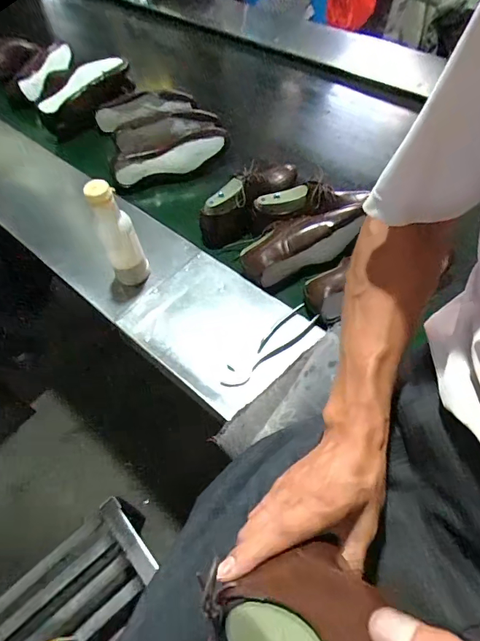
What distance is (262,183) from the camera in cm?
84.8

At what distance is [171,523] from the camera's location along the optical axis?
126.0 cm

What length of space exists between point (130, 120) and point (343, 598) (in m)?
1.08

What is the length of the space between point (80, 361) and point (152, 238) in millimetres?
589

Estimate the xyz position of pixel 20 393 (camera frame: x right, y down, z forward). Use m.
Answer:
(-0.631, 0.209, 1.199)

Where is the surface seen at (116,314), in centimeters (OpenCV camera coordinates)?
(-22.1, -1.1, 74.3)

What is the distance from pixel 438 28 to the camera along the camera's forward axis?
1.40m

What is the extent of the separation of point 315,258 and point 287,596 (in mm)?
624

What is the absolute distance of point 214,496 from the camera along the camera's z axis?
1.718ft

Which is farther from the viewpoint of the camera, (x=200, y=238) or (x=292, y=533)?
(x=200, y=238)

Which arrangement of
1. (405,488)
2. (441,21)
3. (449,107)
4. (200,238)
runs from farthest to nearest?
(441,21) → (200,238) → (405,488) → (449,107)

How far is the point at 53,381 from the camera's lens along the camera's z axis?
122.8 cm

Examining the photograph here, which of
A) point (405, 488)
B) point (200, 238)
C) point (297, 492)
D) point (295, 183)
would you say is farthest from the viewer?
point (295, 183)

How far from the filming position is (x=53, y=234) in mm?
1543

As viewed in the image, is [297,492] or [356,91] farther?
[356,91]

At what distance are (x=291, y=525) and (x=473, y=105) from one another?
31.1cm

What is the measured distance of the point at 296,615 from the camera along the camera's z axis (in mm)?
233

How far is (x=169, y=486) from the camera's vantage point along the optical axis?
134.7 centimetres

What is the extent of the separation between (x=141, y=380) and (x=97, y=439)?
0.24m

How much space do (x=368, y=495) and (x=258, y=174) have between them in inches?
27.03

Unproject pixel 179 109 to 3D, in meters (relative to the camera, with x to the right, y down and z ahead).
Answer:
(-0.157, -0.545, 1.074)

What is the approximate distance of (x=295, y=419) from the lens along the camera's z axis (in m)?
0.56

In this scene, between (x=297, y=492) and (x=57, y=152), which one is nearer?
(x=297, y=492)
